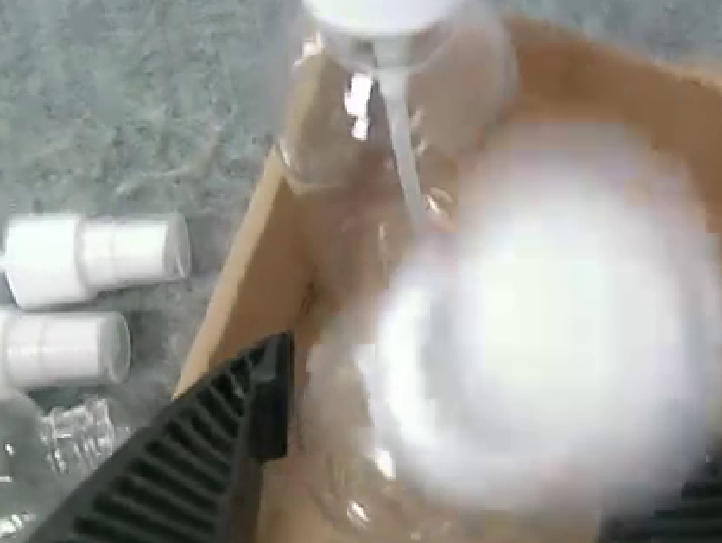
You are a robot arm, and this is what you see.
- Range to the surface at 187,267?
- 23.0 cm
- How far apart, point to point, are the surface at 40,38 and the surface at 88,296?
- 10.8 cm
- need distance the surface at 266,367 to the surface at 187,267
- 11.9 cm
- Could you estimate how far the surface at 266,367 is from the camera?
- 11.8 cm
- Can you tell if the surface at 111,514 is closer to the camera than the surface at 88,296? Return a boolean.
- True
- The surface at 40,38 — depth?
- 27.4 cm
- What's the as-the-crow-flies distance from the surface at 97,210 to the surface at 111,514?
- 16.6 cm
